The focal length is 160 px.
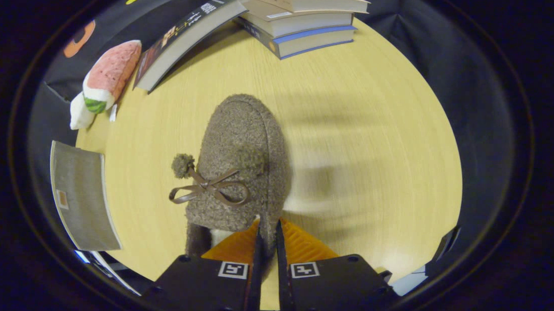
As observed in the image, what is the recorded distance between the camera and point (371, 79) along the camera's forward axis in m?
0.184

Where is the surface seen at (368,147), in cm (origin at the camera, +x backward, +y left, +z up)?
(-16.4, -10.5, 1.0)

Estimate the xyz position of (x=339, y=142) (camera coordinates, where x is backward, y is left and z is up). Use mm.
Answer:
(-169, -69, 16)

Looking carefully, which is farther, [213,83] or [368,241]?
[213,83]

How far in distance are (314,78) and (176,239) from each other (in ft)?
1.065

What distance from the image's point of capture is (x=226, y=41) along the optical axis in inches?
9.48

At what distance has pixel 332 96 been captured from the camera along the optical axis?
18.2 cm

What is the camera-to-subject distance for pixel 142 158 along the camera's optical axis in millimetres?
197

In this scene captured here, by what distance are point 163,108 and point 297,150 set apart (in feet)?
0.758

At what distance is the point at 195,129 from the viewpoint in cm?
19.3

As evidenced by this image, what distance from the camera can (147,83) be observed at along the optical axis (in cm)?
20.0

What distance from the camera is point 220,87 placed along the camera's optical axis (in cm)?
20.5

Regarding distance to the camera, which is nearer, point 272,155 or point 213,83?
point 272,155

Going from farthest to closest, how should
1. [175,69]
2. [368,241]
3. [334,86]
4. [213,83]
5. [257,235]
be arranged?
[175,69], [213,83], [334,86], [368,241], [257,235]

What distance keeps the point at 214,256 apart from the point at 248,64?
0.887 feet

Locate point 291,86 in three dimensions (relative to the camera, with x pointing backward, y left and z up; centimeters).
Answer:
(-19.1, -1.9, 10.1)

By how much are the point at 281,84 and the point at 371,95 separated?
0.124 metres

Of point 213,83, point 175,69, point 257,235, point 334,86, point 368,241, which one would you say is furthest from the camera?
point 175,69

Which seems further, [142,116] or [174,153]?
[142,116]

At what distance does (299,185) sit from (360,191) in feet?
0.226

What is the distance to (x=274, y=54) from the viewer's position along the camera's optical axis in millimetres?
210

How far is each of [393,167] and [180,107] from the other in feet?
1.009

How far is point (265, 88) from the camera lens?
19.4 centimetres
